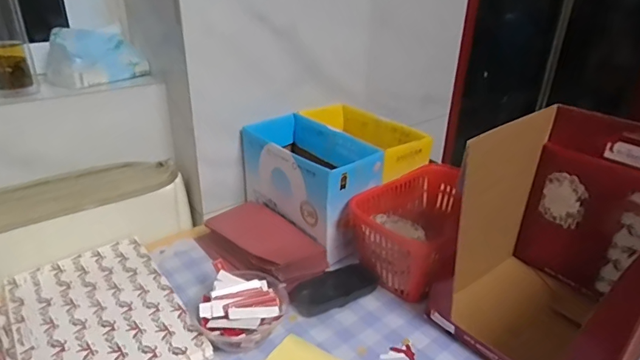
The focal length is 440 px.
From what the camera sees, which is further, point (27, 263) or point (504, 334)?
point (27, 263)

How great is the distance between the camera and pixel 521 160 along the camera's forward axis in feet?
2.109

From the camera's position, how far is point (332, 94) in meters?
0.840

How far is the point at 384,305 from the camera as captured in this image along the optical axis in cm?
58.9

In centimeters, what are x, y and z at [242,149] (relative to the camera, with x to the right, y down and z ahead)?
(-13.4, -5.2, 76.0)

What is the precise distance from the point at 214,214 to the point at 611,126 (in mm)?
595

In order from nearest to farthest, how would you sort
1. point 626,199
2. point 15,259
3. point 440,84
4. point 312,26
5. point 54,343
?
point 54,343, point 626,199, point 15,259, point 312,26, point 440,84

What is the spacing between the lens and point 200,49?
25.64 inches

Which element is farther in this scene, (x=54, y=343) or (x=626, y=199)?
(x=626, y=199)

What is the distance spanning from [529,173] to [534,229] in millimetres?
83

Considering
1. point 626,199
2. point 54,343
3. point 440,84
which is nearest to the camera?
point 54,343

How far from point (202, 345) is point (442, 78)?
3.121 feet

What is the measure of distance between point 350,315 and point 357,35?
20.44 inches

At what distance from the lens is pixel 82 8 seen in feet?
2.387

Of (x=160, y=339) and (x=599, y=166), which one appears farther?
(x=599, y=166)

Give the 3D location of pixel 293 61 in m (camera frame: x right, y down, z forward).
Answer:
(-0.048, -0.208, 0.779)

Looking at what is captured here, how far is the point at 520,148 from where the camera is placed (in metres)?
0.636

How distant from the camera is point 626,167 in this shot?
54.7 centimetres

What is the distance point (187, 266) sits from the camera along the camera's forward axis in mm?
655

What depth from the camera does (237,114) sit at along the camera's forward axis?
74.2 centimetres

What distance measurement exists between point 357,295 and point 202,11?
452mm

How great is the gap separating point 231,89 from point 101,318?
38.7cm

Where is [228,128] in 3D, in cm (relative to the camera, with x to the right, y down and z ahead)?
(-15.3, -8.7, 73.8)
